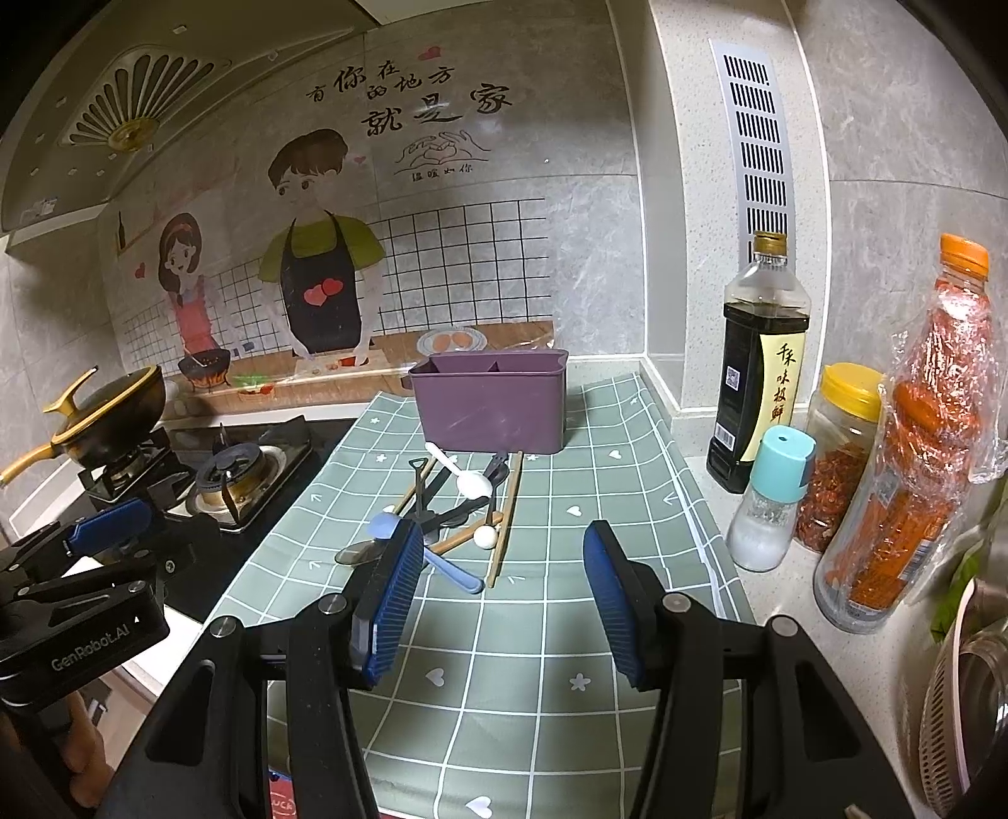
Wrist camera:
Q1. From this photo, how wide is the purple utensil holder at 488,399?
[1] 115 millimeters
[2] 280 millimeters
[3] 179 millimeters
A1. [3] 179 millimeters

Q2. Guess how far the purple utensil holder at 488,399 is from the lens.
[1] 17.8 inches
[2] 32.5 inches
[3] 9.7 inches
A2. [1] 17.8 inches

